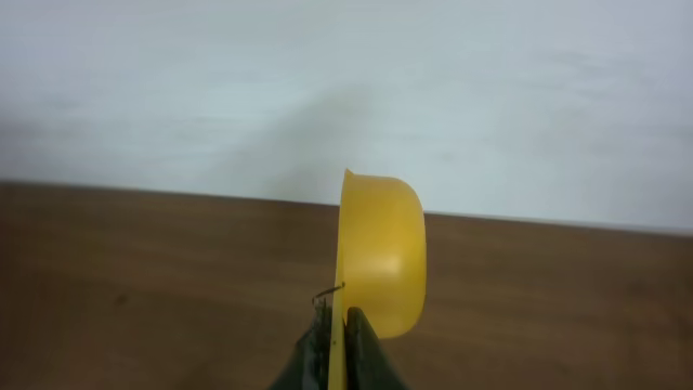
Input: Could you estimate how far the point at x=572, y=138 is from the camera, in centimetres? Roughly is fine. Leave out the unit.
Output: 30
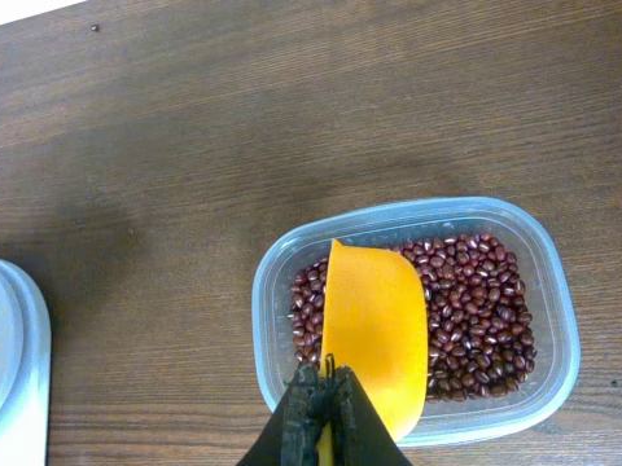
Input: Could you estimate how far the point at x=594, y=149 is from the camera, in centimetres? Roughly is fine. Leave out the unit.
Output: 28
